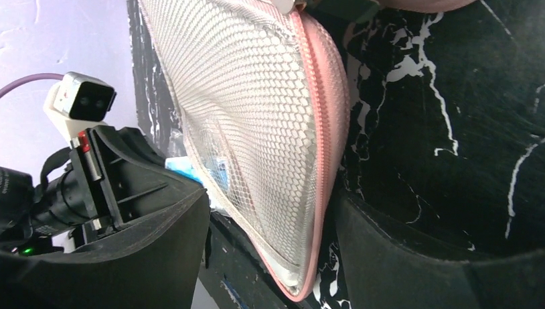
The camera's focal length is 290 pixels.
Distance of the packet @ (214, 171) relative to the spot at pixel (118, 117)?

53.2 cm

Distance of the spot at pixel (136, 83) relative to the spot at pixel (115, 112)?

9.7 cm

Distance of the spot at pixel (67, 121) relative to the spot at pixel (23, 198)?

8.2 cm

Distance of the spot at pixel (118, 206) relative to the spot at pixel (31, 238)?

13.4 cm

